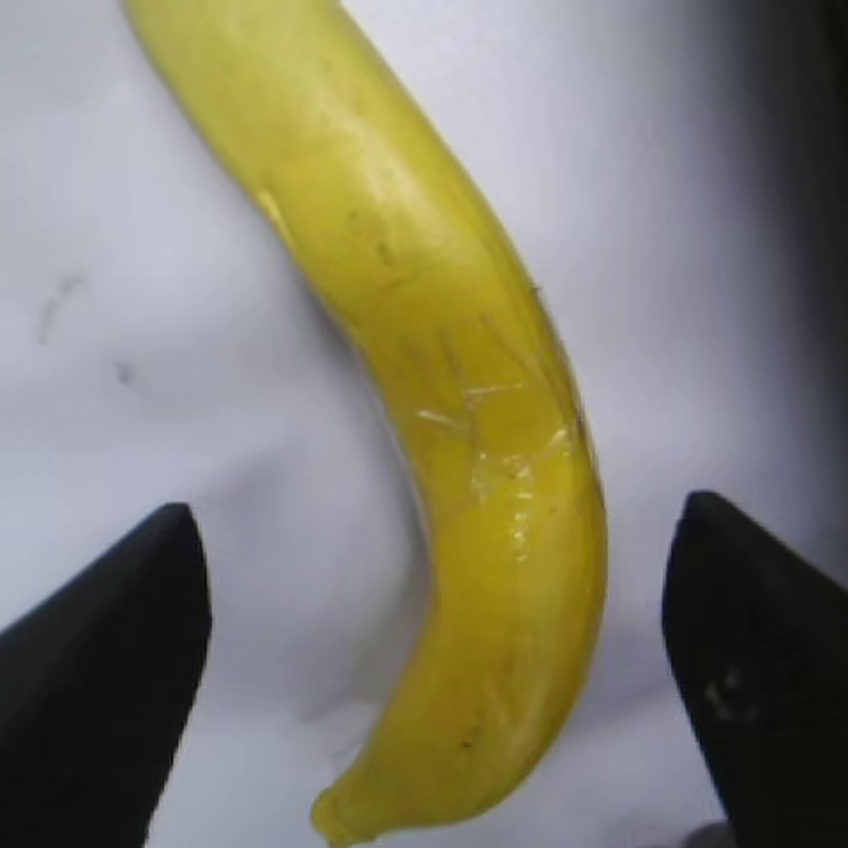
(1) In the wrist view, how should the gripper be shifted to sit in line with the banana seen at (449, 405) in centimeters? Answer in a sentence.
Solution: Go 0 centimetres to the right and 2 centimetres up.
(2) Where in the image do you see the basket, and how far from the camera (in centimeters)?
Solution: The camera can't see the basket from here.
